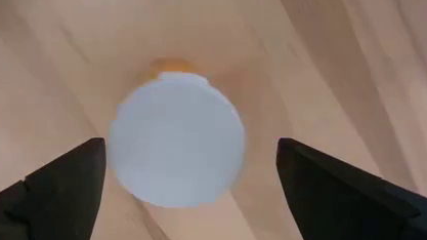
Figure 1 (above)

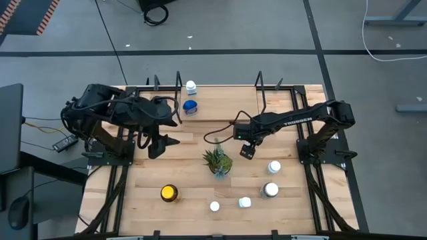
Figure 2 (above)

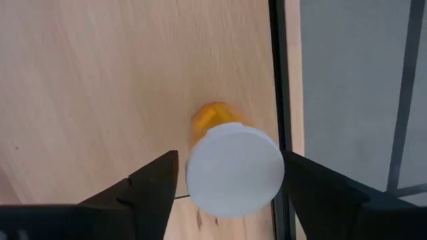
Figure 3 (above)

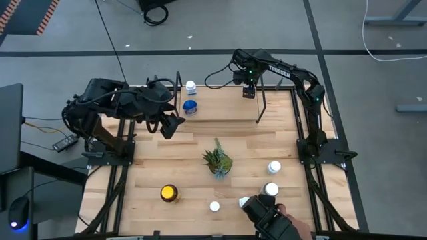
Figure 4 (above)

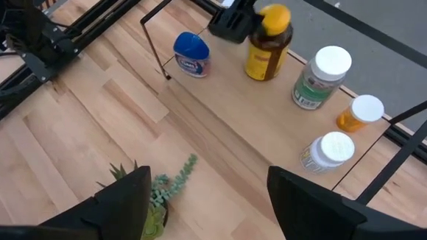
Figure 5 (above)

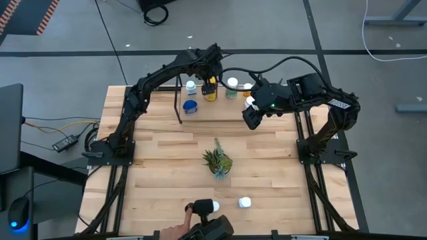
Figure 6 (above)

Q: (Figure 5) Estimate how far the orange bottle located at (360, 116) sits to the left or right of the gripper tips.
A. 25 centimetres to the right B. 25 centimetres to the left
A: A
